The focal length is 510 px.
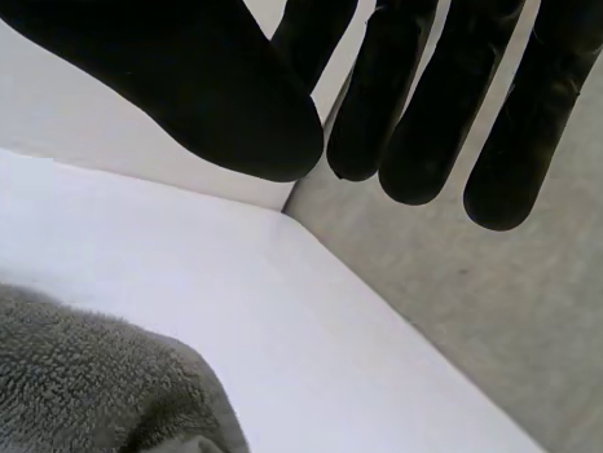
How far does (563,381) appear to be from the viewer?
1.727 feet

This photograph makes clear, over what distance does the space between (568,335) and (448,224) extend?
20.4 centimetres

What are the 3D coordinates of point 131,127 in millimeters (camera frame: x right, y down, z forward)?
(-221, -130, 679)

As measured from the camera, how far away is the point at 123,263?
47.7 cm

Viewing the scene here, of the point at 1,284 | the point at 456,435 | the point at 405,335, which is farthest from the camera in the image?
the point at 405,335

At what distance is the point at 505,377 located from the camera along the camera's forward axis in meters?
0.57

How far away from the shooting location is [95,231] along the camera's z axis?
509 mm

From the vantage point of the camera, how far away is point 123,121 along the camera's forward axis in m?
0.67

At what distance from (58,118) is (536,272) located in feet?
1.92

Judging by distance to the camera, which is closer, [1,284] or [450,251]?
[1,284]

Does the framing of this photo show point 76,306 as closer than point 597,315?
Yes

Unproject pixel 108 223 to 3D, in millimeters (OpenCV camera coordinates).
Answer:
(-198, -4, 538)

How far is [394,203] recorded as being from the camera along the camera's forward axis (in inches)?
29.20

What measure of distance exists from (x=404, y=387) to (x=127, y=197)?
1.272ft

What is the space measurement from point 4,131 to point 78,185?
100mm

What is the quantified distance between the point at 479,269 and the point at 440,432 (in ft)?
0.75

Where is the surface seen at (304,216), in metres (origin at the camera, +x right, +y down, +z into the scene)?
(0.007, -0.017, 0.883)

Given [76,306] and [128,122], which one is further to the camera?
[128,122]

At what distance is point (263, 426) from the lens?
36.2cm

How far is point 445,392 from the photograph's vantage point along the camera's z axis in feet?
1.78

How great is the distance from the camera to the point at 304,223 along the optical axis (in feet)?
2.89

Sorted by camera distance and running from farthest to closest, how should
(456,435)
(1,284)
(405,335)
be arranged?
(405,335), (456,435), (1,284)

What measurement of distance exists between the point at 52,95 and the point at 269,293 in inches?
13.37
